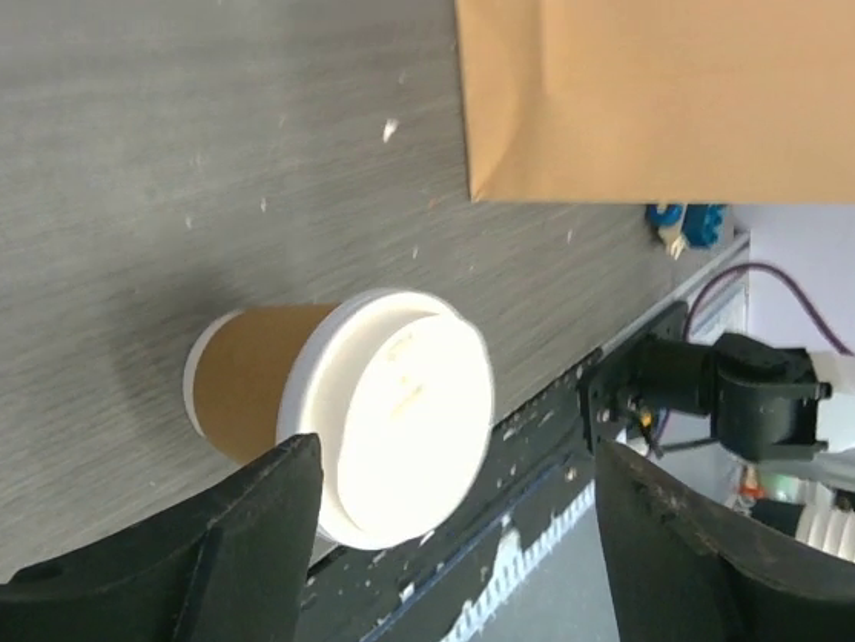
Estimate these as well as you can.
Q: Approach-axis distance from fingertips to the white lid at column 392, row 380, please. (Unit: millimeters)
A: 47 mm
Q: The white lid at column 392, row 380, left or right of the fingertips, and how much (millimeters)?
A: left by 20 mm
